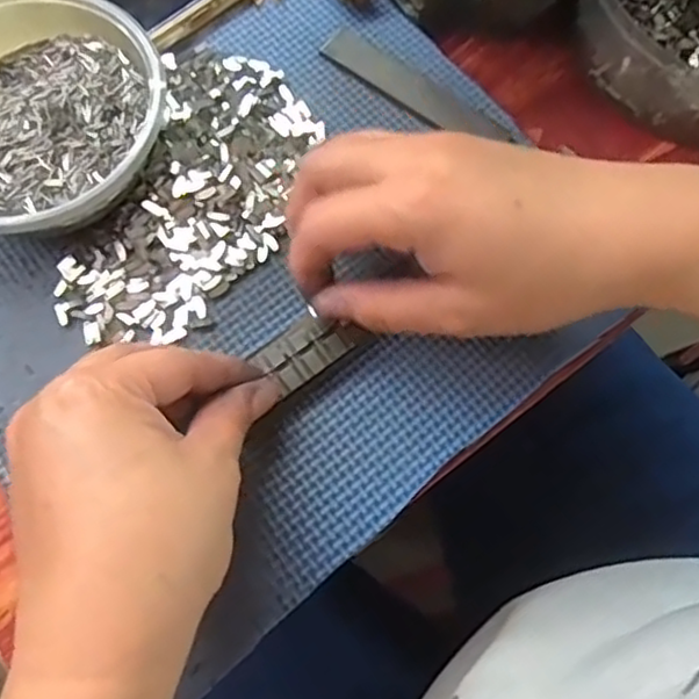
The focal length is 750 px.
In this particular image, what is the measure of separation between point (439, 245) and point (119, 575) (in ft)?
0.456

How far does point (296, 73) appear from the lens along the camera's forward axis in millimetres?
355

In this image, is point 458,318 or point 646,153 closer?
point 458,318

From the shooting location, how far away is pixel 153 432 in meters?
0.223

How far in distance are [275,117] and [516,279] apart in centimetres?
15.3

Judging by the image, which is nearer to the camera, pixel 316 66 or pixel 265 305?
pixel 265 305

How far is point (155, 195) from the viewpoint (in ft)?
1.051

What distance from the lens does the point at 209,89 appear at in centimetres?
33.5

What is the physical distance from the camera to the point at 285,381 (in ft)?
0.983

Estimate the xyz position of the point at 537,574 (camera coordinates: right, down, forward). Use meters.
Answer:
(0.113, 0.135, 0.474)

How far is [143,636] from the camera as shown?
0.667 ft

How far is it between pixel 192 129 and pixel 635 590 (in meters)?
0.303

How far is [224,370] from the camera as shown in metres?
0.270

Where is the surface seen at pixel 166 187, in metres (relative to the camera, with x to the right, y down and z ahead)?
(-0.080, -0.071, 0.321)

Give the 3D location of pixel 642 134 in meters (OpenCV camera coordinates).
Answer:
(0.139, -0.103, 0.362)

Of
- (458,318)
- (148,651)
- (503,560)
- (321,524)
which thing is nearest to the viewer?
(148,651)

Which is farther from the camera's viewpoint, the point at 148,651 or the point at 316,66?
the point at 316,66

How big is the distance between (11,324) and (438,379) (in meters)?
0.182

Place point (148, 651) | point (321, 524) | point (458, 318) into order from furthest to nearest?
point (321, 524), point (458, 318), point (148, 651)

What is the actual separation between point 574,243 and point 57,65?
0.770 ft

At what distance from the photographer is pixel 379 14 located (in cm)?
37.1

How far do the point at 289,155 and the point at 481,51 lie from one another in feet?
0.400

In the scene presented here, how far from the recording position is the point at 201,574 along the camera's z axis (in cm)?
22.4
